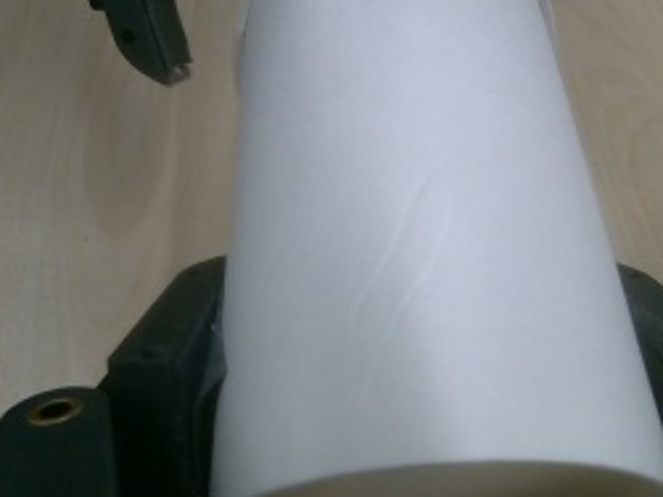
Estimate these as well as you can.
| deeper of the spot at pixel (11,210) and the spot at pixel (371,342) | spot at pixel (11,210) |
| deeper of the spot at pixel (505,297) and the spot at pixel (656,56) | spot at pixel (656,56) |
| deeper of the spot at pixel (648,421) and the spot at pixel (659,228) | spot at pixel (659,228) |
